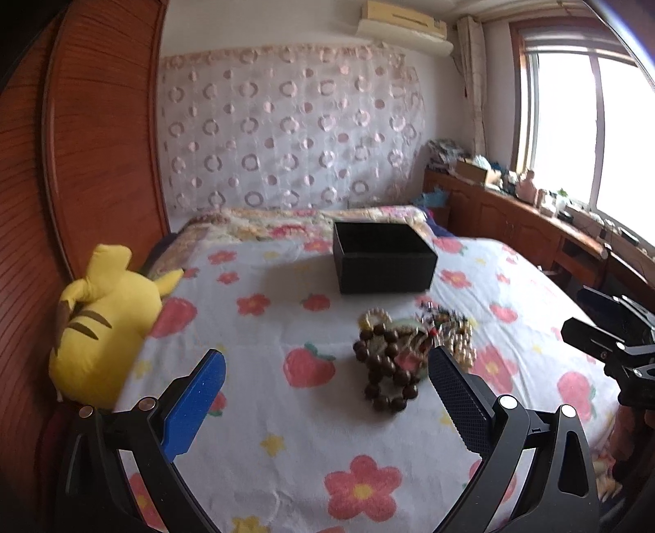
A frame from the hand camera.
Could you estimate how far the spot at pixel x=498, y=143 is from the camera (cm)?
155.0 cm
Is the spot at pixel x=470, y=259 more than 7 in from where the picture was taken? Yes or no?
Yes
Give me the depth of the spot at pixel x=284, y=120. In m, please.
1.712 m
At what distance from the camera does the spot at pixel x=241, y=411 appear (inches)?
7.1 in
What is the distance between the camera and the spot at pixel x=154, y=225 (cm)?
97.9 cm
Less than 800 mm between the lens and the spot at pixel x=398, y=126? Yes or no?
No
